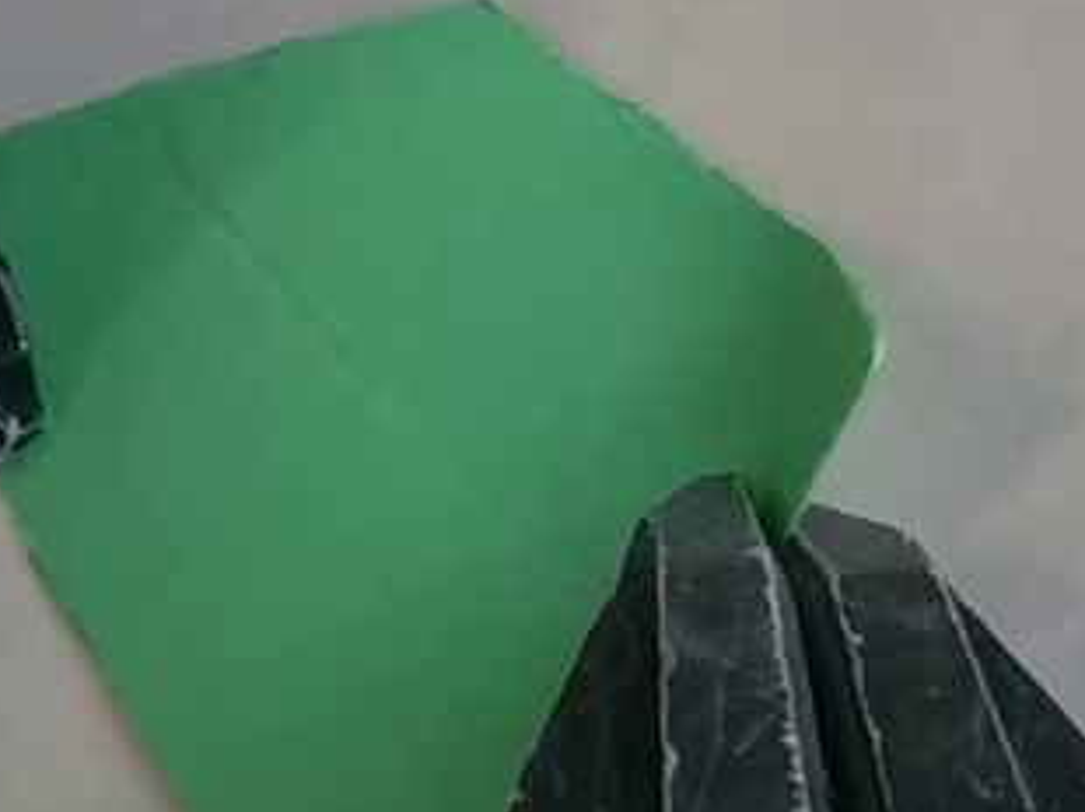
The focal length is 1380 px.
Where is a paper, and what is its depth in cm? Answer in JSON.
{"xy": [397, 309], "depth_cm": 13.1}
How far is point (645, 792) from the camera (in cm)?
6.4
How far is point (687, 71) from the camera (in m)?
0.131
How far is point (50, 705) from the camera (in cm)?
13.0
